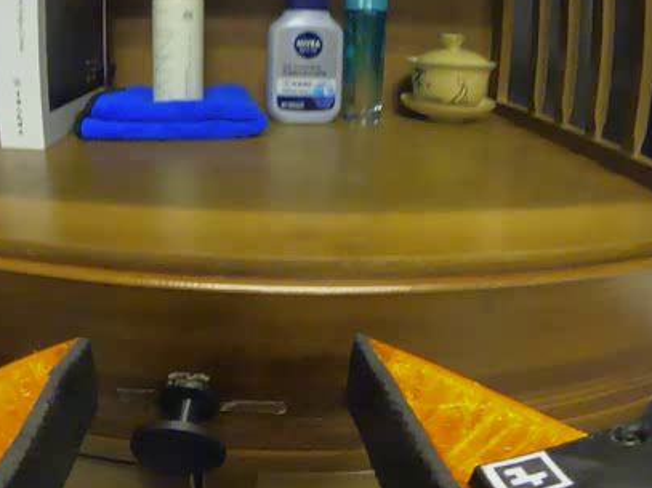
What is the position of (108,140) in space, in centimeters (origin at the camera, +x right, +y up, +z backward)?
(-15.3, 8.1, -33.9)

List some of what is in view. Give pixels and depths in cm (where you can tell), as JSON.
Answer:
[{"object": "white pump bottle", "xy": [178, 18], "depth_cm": 36.5}, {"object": "dark round knob", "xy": [178, 439]}, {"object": "lidded cup", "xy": [450, 77], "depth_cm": 41.8}, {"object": "teal bottle", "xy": [366, 42], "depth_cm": 40.0}, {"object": "countertop", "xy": [236, 202], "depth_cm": 25.3}, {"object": "small blue-capped bottle", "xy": [305, 58], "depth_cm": 38.8}]

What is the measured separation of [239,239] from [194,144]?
0.157 metres

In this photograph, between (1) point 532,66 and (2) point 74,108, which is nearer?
(2) point 74,108

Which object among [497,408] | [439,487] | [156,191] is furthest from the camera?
[156,191]

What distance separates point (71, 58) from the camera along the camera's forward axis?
334mm

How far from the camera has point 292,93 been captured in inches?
15.84

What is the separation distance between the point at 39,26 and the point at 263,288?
0.820 feet

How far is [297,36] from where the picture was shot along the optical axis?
14.91 inches

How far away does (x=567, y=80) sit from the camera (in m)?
0.372

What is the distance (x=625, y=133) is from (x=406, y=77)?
0.253 meters

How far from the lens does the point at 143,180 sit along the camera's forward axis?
0.890 feet

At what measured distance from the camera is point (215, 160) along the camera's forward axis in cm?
31.5

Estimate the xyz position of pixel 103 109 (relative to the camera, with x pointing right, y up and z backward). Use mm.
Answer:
(-159, 108, -339)

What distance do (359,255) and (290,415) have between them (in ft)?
0.289

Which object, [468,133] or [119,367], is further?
[468,133]

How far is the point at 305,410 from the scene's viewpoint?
0.222 meters

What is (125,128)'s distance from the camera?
0.337m
